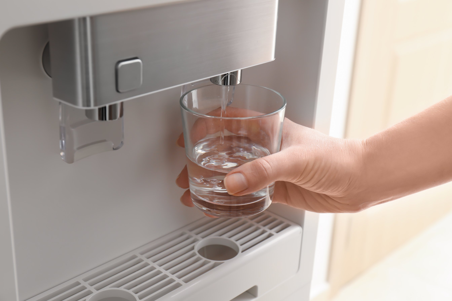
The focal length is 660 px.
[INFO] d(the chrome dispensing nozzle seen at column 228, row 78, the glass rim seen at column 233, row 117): 0.030 metres.
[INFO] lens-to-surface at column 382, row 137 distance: 0.583 metres.
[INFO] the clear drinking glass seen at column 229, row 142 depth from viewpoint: 0.523 metres.
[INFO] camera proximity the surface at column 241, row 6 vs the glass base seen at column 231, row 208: The surface at column 241, row 6.
